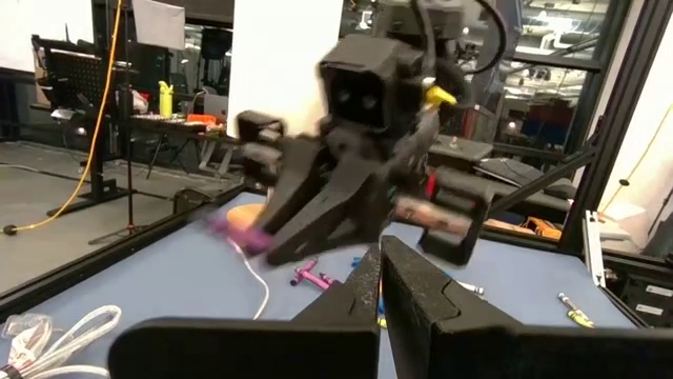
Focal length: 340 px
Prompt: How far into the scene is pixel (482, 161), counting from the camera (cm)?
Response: 116.7 cm

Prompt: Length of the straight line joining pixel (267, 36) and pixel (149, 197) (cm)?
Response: 299.7 cm

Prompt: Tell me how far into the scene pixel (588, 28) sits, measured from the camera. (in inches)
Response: 122.3 in

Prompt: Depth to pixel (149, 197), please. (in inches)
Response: 117.5 in

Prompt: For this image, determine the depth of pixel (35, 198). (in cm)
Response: 265.7 cm

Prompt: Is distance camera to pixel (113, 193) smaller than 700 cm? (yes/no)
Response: yes

